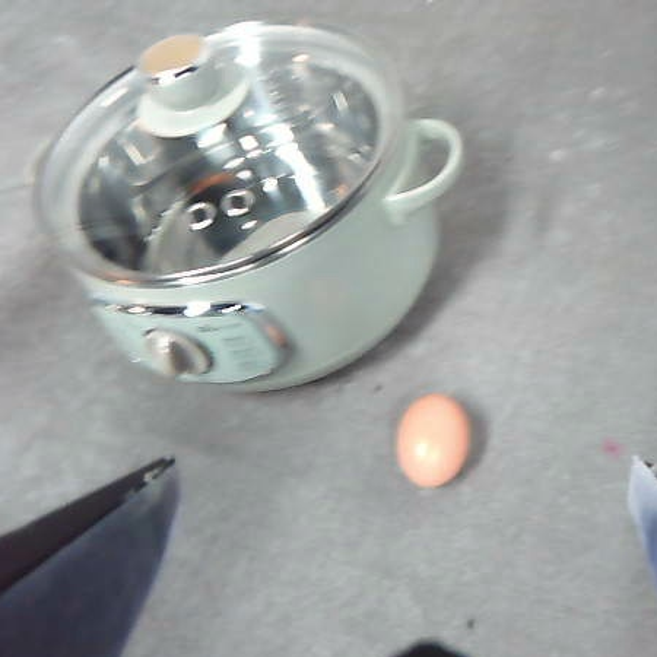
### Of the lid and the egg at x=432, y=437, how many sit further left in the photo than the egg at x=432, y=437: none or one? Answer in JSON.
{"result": "one"}

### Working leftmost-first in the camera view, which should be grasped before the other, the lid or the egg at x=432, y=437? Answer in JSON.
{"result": "the lid"}

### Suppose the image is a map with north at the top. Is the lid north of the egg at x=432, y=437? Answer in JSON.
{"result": "yes"}

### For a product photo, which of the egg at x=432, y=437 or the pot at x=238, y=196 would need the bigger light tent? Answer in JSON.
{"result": "the pot"}

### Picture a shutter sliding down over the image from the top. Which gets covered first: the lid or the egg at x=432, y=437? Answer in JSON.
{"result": "the lid"}

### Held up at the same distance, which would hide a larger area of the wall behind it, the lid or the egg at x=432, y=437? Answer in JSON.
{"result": "the lid"}

